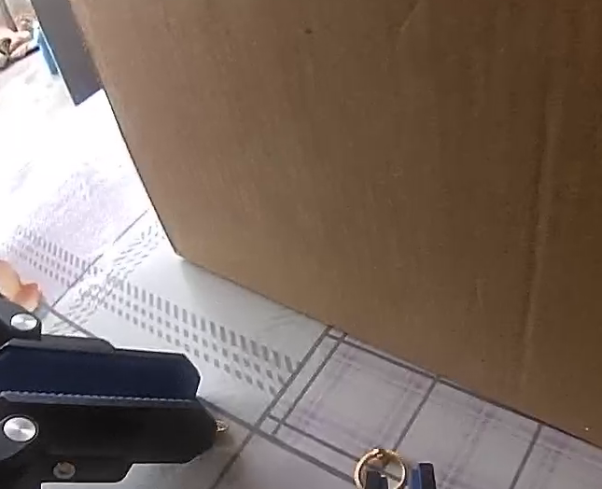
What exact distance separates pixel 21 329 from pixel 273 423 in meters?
0.071

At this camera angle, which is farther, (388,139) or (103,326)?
(103,326)

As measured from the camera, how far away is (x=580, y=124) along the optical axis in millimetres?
70

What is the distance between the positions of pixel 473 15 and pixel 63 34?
1.554m

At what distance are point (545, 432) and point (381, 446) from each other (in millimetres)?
41

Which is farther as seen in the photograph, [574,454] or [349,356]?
[349,356]

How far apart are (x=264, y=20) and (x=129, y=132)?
7.7 centimetres

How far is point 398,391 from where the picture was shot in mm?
144

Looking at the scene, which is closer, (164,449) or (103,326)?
(164,449)

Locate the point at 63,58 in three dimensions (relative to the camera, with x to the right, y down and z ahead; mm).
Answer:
(-647, -518, 1405)

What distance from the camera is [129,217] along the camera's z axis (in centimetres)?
22.5

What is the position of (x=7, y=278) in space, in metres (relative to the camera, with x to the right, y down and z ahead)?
(-0.123, 0.009, 0.217)

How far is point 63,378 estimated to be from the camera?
13.3 cm

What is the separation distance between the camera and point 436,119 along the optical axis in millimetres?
87

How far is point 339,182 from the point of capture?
11.4cm

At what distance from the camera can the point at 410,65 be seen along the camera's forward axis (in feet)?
0.271

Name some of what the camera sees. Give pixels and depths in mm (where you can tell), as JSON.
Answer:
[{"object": "tall open cardboard box", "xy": [587, 199], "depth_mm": 77}, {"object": "ring", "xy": [385, 461]}]

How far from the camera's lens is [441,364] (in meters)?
0.137
